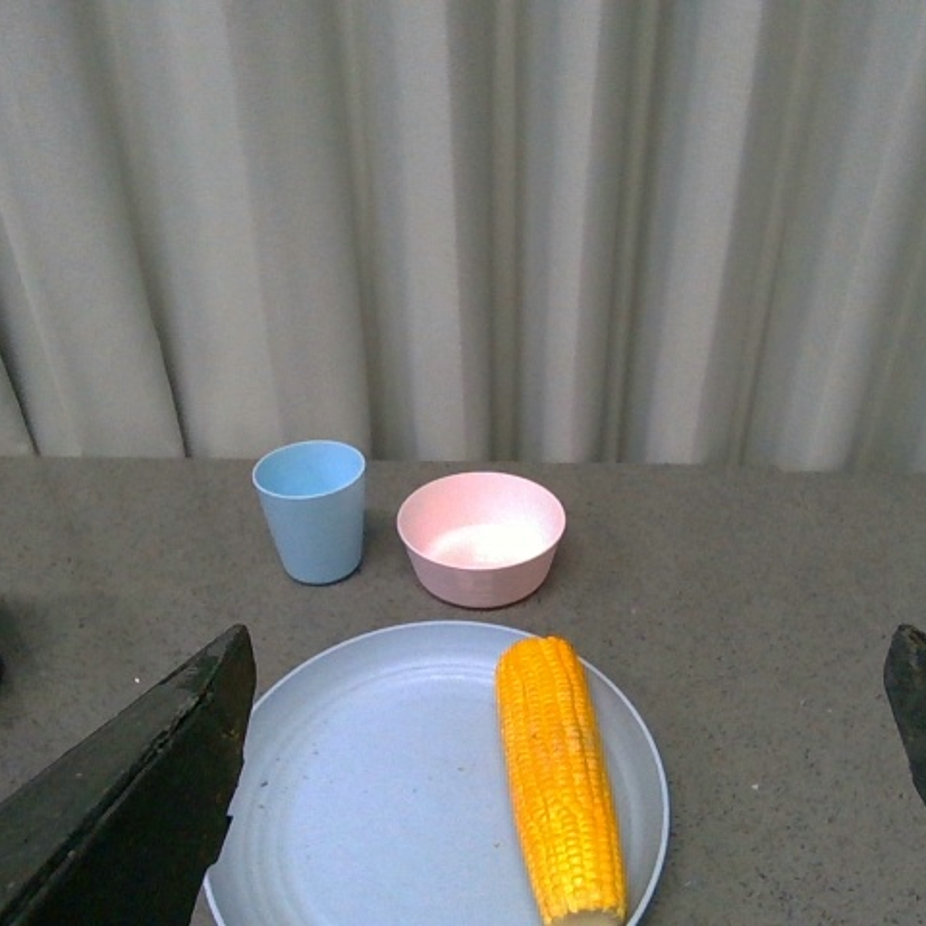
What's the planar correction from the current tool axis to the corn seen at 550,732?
right 1.9 cm; down 22.3 cm
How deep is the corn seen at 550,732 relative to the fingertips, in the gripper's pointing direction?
18.1 cm
